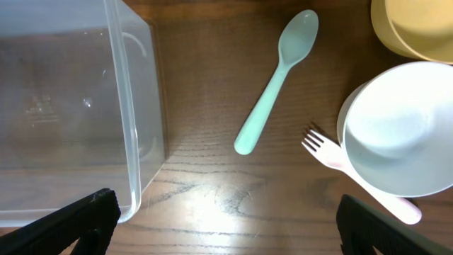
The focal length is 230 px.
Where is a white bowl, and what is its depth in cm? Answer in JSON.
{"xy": [395, 122], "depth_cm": 24.1}
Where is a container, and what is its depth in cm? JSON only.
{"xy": [82, 139], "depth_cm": 27.4}
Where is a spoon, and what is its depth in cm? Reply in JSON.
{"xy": [298, 36], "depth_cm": 22.8}
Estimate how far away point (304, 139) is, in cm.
25.3
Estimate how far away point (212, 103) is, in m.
0.255
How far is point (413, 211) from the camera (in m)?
0.249
